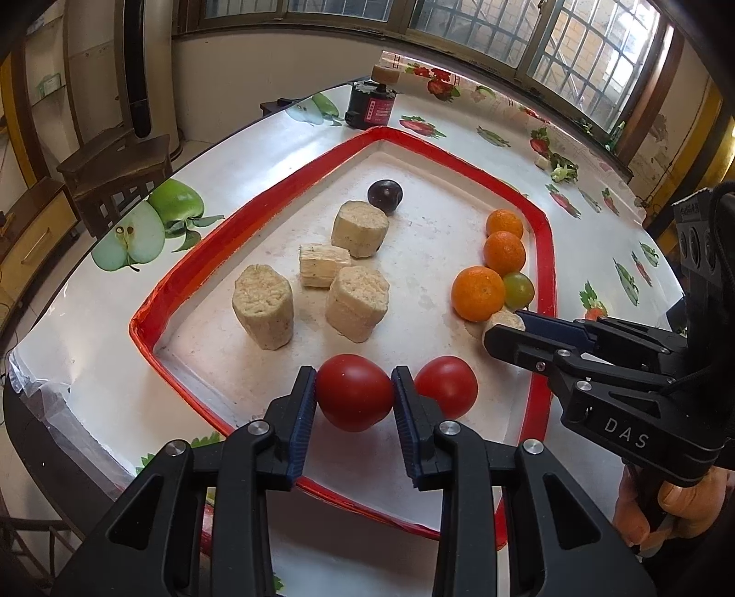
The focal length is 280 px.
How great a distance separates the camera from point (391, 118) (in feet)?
1.21

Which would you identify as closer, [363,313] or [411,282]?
[363,313]

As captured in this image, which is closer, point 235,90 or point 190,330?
point 190,330

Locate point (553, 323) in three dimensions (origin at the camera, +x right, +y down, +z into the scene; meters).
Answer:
(0.119, 0.013, 0.137)

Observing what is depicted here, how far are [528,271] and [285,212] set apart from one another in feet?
0.70

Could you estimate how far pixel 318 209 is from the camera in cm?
20.7

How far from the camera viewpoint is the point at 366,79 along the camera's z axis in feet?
1.60

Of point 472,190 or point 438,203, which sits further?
point 472,190

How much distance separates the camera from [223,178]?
0.20m

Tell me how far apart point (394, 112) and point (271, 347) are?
1.438 ft

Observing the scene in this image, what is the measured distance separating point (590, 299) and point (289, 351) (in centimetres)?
31.0

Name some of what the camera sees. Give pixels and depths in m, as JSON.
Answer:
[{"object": "tomato", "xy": [355, 392], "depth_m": 0.104}, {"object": "beige chunks", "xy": [357, 308], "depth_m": 0.132}]

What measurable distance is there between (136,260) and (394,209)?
0.635ft

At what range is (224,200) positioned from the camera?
193mm

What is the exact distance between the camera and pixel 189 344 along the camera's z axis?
0.13 m

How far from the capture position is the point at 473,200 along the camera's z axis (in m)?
0.27

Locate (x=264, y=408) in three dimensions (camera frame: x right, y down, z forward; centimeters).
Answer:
(-4.2, 5.1, 12.4)

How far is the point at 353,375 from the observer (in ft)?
0.35
